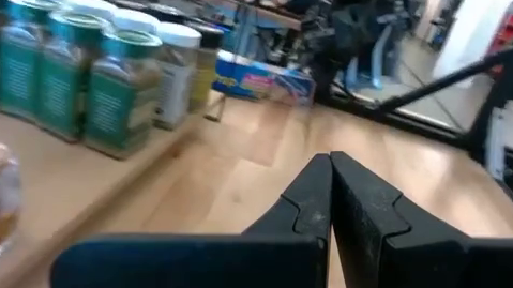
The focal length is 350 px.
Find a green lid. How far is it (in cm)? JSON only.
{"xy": [129, 44], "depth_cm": 28.6}
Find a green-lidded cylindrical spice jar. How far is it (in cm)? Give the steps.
Location: (70, 51)
Edge pixels: (52, 132), (80, 14)
Apparent span = √((80 - 52)² + (132 - 14)²) = 121 px
Real span ≈ 10.9 cm
Depth = focal length · real span / apparent span = 350 · 10.9 / 121 = 31.5 cm
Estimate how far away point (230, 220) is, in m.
0.330
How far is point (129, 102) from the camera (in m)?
0.296
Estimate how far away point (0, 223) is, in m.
0.198
